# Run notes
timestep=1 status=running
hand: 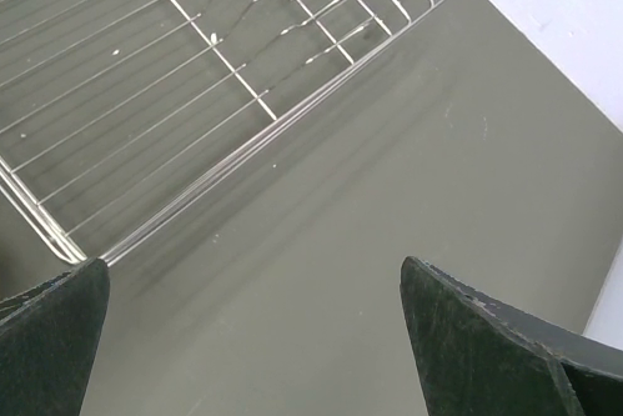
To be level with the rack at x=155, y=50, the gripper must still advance 30.1 cm.
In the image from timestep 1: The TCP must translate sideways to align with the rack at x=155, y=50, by 9.3 cm left.
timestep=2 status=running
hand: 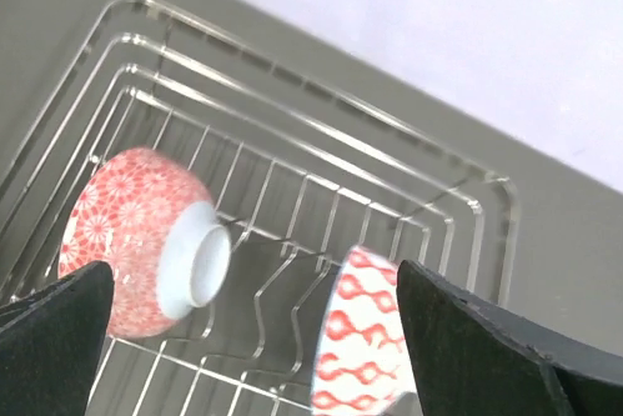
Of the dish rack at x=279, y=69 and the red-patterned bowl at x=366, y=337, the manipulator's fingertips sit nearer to the red-patterned bowl.
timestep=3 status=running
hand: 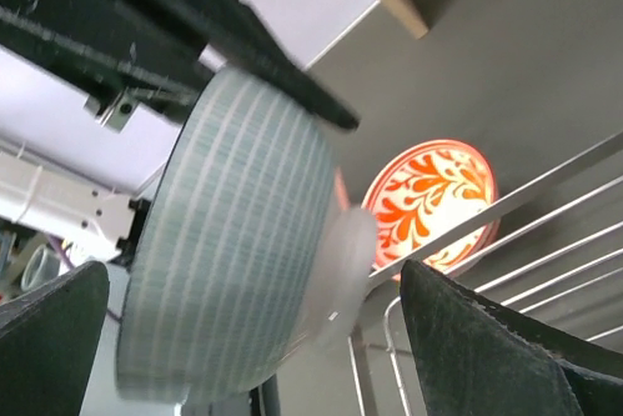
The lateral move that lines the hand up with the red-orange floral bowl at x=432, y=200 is 14.5 cm right.
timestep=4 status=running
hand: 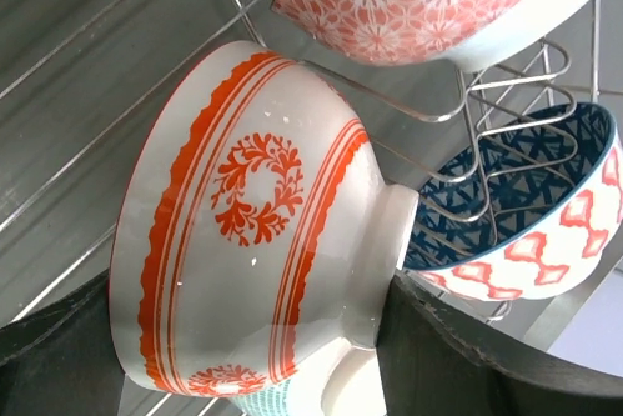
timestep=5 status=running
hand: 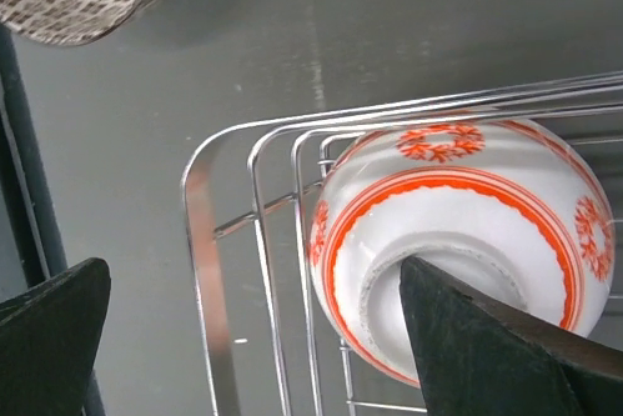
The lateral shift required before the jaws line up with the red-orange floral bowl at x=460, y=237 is 6.1 cm right.
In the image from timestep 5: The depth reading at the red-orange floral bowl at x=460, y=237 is 14.3 cm.
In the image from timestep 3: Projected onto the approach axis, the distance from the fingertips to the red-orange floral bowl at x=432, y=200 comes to 18.6 cm.
